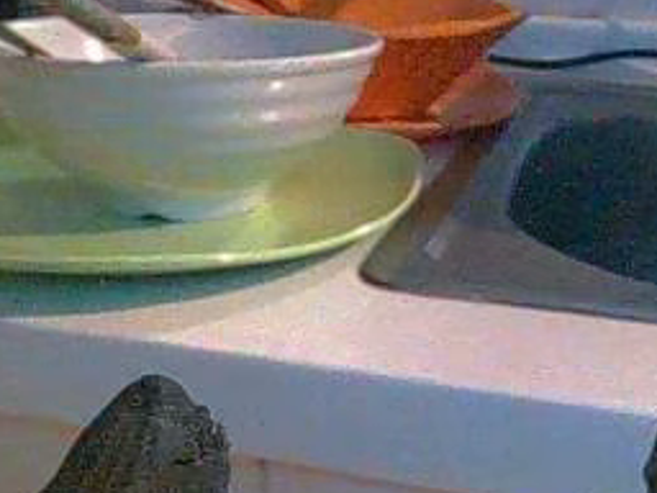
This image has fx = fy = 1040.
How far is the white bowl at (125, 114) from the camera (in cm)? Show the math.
Real span: about 12.6 cm
Edge pixels: (1, 110), (342, 122)
Span in the image = sqrt((342 - 1)^2 + (122 - 110)^2) = 341 px
Distance from the camera = focal length * real span / span in the image = 1040 * 12.6 / 341 = 38.4 cm
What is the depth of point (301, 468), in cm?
33.0
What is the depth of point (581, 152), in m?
0.623
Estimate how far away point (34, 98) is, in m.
0.361
